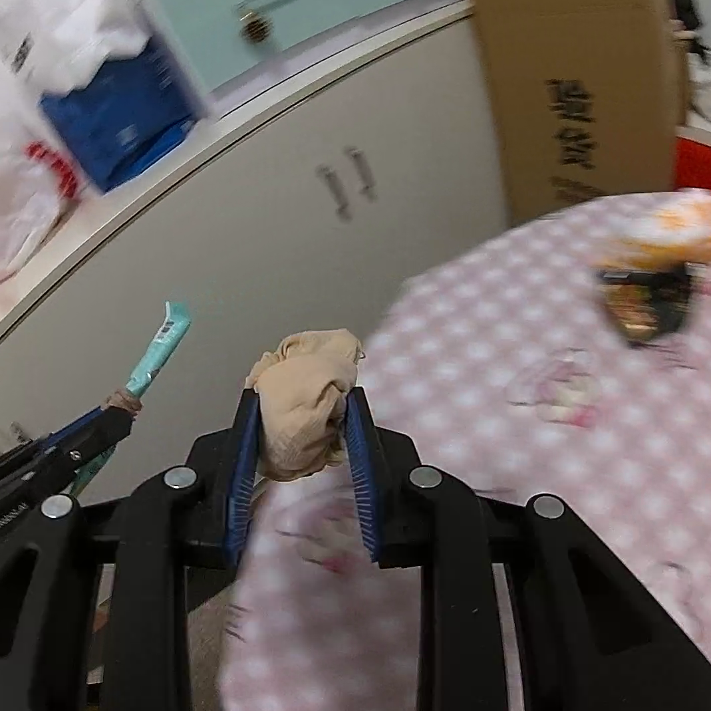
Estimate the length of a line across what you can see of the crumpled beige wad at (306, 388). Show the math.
Physical size ≈ 4.6 cm
Endpoints: (298, 333), (319, 471)
Apparent size = √((319 − 298)² + (471 − 333)²) = 140 px
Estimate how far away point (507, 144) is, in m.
0.92
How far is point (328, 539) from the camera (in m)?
0.19
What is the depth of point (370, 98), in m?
0.69
